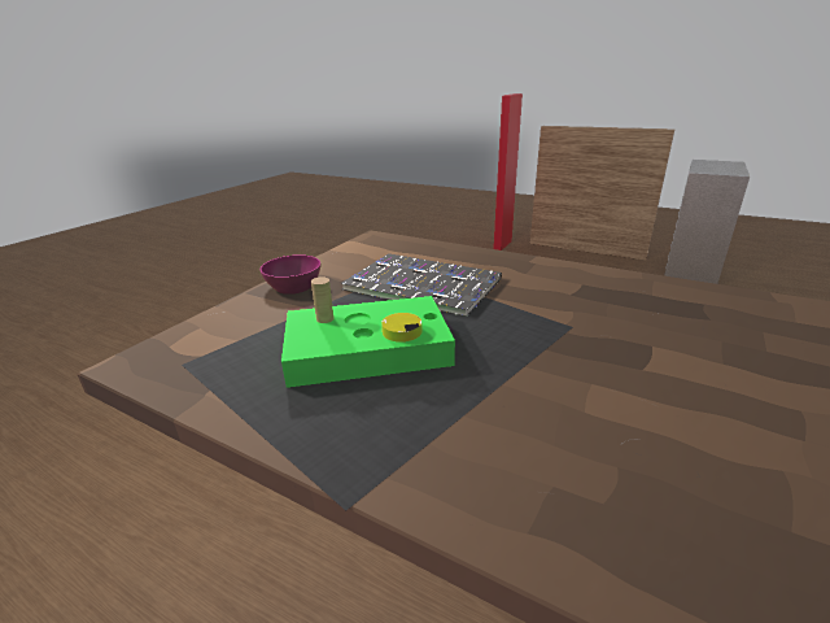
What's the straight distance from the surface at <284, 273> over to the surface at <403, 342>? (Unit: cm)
32.3 cm.
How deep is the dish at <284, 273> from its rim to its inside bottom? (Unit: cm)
2.9 cm.
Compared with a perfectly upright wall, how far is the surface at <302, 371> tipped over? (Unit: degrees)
0 deg.
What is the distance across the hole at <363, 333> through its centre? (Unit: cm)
2.3 cm.
